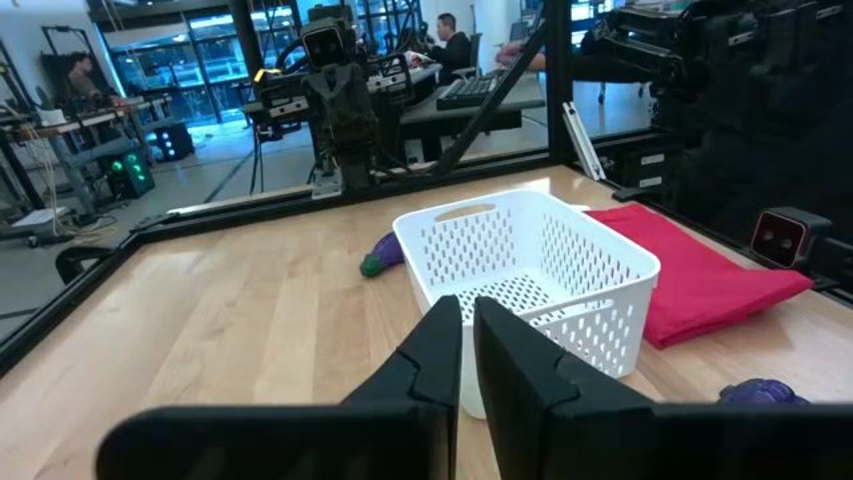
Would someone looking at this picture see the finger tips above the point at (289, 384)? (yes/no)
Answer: Yes
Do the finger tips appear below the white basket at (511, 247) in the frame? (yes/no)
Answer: Yes
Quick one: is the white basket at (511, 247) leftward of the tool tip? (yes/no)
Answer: No
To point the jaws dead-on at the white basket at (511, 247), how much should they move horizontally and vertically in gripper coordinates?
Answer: 2.8 in to the right; 3.9 in down
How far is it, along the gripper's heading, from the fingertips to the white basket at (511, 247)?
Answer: 12.6 in
